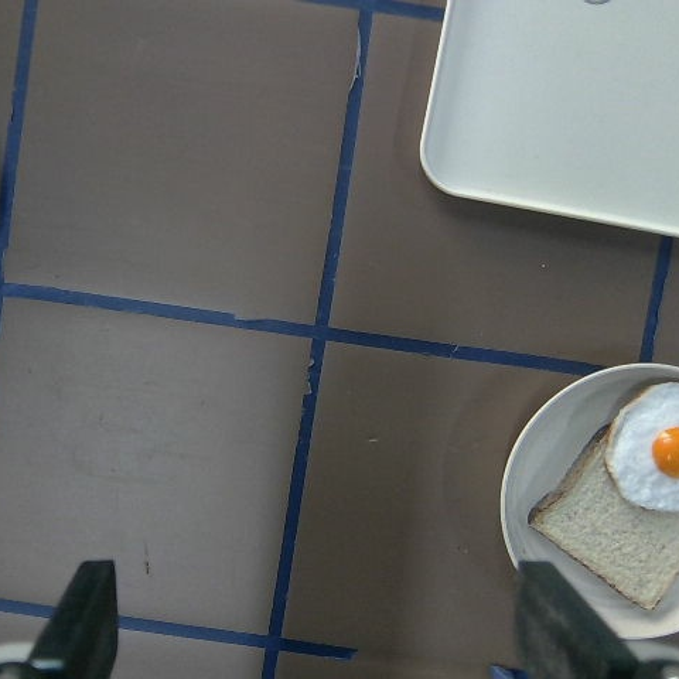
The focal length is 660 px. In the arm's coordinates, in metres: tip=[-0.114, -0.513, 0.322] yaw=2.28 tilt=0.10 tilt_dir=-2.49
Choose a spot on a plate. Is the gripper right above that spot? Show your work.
Plate: at (565, 423)
Where the gripper would land: (278, 413)
Offset right in the picture ≈ 0.209 m
Offset up in the picture ≈ -0.010 m
Picture right, in the arm's axes = (cos(yaw), sin(yaw)) = (cos(2.28), sin(2.28)) = (-0.651, 0.759)
Picture up, in the arm's axes = (-sin(yaw), cos(yaw)) = (-0.759, -0.651)
Move = offset right × picture right + offset up × picture up = 0.209 × (-0.651, 0.759) + (-0.010) × (-0.759, -0.651) = (-0.128, 0.165) m
Target = tip + move = (-0.114, -0.513) + (-0.128, 0.165) = (-0.242, -0.348) m
Distance to move = √((-0.128)² + 0.165²) = 0.209 m
Lined up (within 0.02 m)? 0.209 ≥ 0.02, so no
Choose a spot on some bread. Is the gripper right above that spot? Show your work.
Bread: at (638, 548)
Where the gripper would land: (278, 413)
Offset right in the picture ≈ 0.259 m
Offset up in the picture ≈ -0.101 m
Picture right, in the arm's axes = (cos(yaw), sin(yaw)) = (cos(2.28), sin(2.28)) = (-0.651, 0.759)
Picture up, in the arm's axes = (-sin(yaw), cos(yaw)) = (-0.759, -0.651)
Move = offset right × picture right + offset up × picture up = 0.259 × (-0.651, 0.759) + (-0.101) × (-0.759, -0.651) = (-0.092, 0.262) m
Target = tip + move = (-0.114, -0.513) + (-0.092, 0.262) = (-0.206, -0.251) m
Distance to move = √((-0.092)² + 0.262²) = 0.278 m
Lined up (within 0.02 m)? 0.278 ≥ 0.02, so no
